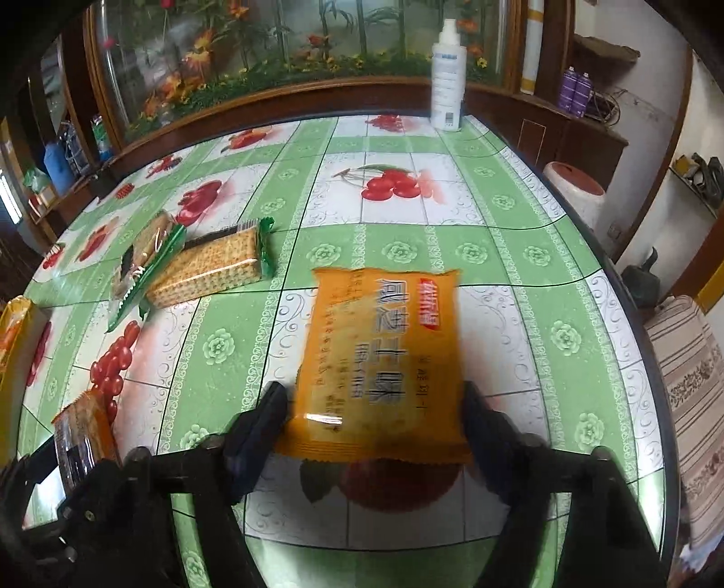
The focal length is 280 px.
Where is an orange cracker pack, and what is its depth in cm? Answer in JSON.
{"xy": [380, 380], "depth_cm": 11.0}
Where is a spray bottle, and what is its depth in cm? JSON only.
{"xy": [443, 109], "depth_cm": 29.1}
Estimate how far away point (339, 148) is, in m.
0.280
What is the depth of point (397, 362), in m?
0.114
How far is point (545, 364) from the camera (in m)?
0.125
